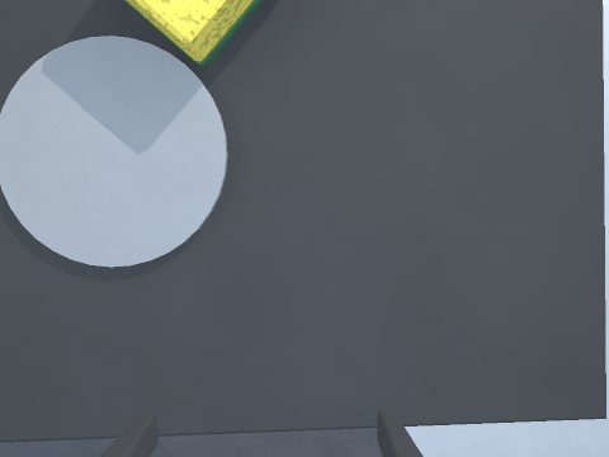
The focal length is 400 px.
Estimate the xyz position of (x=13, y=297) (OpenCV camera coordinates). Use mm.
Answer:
(-136, 32, 188)

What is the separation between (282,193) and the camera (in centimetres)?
18.9

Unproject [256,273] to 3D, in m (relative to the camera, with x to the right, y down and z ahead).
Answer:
(-0.023, 0.021, 0.190)

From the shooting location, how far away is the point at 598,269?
0.192m

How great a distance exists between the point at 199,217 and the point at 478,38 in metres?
0.154

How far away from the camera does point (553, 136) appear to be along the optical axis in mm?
190

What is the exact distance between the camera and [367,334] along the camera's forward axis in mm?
191

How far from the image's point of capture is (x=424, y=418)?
19.3 centimetres

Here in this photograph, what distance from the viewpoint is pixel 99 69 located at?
18.2cm

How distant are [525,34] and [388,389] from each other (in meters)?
0.178

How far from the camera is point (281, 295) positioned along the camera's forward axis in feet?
0.624

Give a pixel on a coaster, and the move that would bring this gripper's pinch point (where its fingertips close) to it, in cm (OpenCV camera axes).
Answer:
(111, 151), offset (-7.7, -9.5, 6.2)

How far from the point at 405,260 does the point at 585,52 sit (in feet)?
0.421

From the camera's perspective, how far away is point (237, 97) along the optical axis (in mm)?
187

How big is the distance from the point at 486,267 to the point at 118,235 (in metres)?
0.172
